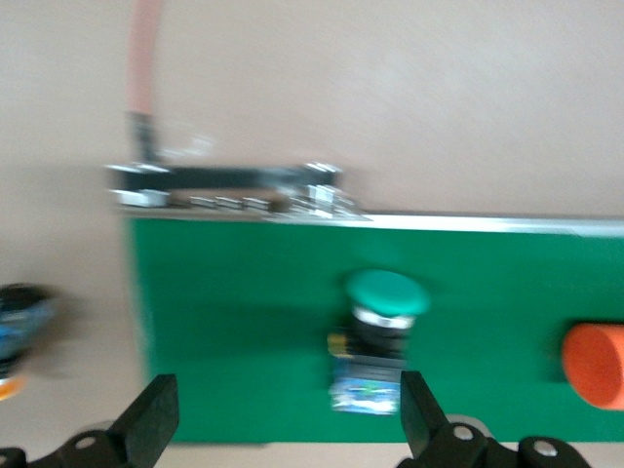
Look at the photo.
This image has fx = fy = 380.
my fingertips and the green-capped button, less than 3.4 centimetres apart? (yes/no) no
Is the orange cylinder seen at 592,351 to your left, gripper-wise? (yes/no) no
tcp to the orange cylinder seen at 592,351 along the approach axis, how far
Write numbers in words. five centimetres
